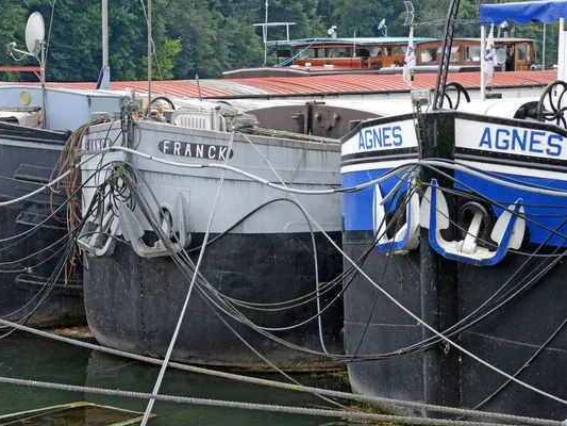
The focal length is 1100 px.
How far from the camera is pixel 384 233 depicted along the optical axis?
359 inches

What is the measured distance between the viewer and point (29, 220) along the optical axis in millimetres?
13770

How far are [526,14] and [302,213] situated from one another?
119 inches

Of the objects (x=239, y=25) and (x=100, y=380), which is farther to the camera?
(x=239, y=25)

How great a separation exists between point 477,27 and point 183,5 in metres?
15.7

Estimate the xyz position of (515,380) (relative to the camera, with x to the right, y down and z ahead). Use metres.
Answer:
(1.74, 1.26, 8.29)

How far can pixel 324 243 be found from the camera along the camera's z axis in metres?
11.6

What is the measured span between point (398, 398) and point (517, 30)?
5018cm

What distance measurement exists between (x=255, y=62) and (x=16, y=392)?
5128cm

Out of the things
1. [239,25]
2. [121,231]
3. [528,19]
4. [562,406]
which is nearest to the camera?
[562,406]

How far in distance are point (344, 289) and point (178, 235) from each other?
7.19 feet

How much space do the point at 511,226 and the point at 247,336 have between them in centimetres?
410

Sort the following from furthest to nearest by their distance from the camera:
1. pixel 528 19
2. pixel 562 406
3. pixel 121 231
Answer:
pixel 121 231
pixel 528 19
pixel 562 406

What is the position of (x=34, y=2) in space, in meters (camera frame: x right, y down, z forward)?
(-11.16, -9.42, 49.29)

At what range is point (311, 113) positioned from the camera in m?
12.9

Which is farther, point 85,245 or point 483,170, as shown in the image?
point 85,245

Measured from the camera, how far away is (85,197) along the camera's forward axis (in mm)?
12686

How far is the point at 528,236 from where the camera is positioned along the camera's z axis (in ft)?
27.1

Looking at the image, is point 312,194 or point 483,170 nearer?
point 483,170

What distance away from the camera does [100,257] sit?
40.5ft

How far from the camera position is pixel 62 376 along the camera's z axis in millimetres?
11662

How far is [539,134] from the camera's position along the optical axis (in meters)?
8.11

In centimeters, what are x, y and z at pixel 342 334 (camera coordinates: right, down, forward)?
(62, 128, 1162)
